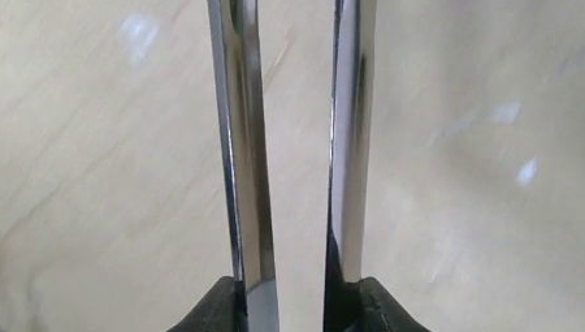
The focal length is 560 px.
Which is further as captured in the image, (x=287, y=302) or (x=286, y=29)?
(x=287, y=302)

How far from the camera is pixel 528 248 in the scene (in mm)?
196

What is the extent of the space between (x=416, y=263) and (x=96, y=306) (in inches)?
6.06

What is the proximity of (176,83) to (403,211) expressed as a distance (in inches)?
3.94

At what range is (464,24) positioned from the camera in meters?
0.186

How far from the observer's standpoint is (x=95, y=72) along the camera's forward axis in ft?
0.765

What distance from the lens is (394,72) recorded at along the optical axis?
19.7cm

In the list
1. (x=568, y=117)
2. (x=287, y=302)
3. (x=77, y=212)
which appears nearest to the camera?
(x=568, y=117)

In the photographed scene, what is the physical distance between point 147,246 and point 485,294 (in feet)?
0.469

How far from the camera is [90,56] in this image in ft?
0.762

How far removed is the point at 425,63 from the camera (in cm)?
19.3

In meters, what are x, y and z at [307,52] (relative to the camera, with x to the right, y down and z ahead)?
(0.005, -0.040, 0.205)

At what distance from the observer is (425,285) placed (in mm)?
211

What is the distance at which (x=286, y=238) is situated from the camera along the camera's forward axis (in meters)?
0.225

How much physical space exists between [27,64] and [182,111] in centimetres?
7.3

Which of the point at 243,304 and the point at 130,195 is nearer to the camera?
the point at 243,304

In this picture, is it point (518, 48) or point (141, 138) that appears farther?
point (141, 138)

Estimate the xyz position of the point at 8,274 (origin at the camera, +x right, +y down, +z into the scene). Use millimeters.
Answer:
(-142, 54, 277)

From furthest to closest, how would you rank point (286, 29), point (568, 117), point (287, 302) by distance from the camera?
point (287, 302) → point (286, 29) → point (568, 117)

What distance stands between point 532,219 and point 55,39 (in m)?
0.197

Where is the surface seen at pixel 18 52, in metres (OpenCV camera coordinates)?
(-0.114, -0.047, 0.242)

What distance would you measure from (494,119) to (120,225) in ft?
0.529

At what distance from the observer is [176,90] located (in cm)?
22.4
